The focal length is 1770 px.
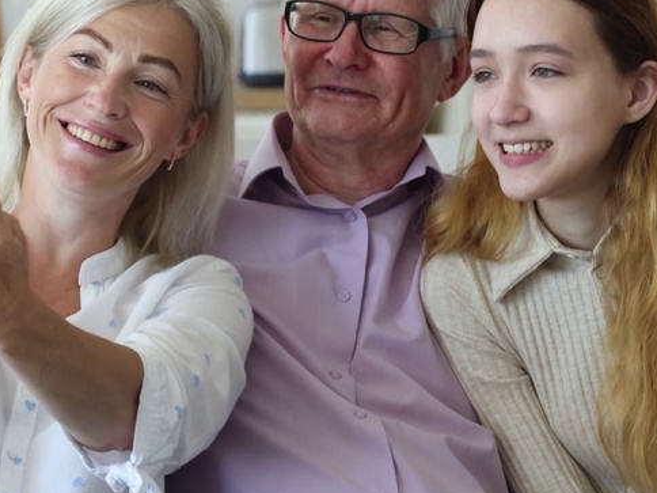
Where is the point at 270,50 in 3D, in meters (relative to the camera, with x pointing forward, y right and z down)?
(4.32, -0.14, -0.48)

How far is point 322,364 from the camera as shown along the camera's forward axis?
70.5 inches

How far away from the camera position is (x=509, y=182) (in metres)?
1.77

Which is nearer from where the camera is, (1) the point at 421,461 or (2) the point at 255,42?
(1) the point at 421,461

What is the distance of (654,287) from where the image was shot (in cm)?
174

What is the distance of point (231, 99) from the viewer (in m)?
1.79

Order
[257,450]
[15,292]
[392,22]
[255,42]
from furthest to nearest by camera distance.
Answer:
[255,42] → [392,22] → [257,450] → [15,292]

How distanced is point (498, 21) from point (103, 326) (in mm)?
504

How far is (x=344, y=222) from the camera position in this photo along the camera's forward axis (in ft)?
6.29

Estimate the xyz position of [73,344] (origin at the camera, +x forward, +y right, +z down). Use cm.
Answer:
(140, -20, 8)

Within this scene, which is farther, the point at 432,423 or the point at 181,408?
the point at 432,423

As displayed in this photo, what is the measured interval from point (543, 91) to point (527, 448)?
357mm

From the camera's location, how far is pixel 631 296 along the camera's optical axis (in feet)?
5.75

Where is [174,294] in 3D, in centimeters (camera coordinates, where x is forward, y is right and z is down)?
(165, -14, 4)

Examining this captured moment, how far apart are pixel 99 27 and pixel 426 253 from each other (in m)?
0.45

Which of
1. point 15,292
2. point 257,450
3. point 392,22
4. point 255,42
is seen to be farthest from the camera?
point 255,42

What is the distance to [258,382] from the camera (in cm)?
175

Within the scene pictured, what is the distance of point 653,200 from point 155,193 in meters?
0.50

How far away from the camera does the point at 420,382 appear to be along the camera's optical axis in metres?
1.84

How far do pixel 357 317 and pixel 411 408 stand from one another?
0.38 ft

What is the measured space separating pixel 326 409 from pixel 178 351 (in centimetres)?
27

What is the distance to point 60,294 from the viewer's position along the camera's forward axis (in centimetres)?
167
